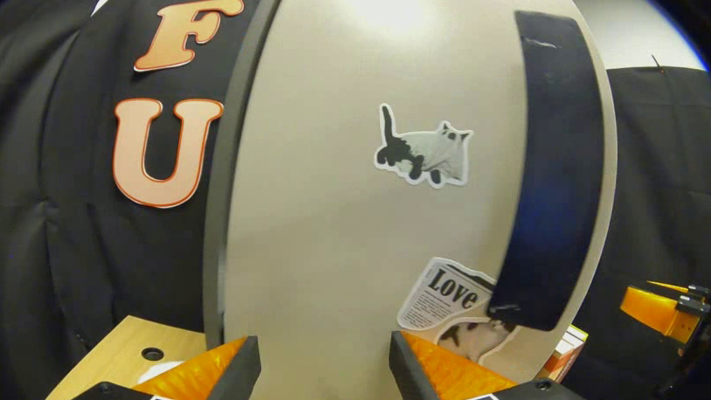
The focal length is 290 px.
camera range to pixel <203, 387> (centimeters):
7.4
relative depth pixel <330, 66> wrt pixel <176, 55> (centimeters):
-33.3
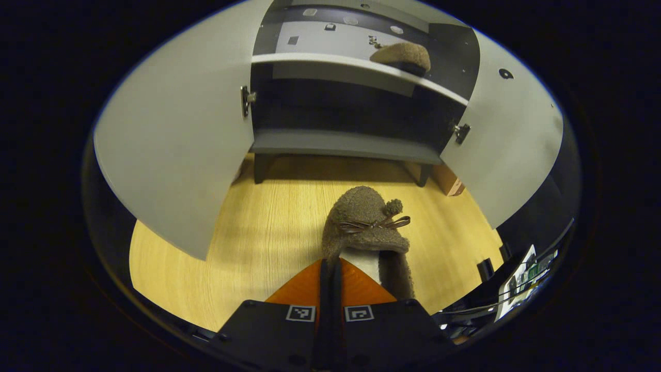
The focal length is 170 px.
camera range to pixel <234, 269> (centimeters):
22.6
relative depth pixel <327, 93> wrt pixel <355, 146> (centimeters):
14.6
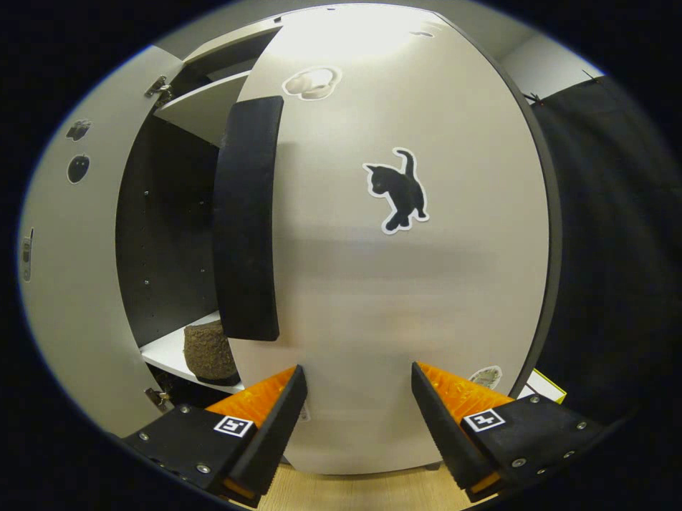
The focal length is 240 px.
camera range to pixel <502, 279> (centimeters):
13.2
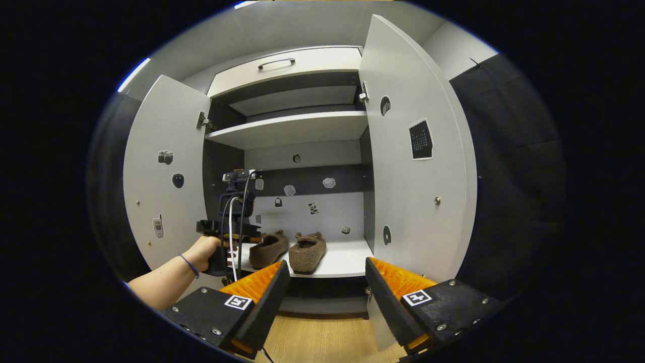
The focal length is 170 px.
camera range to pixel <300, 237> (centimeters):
47.6
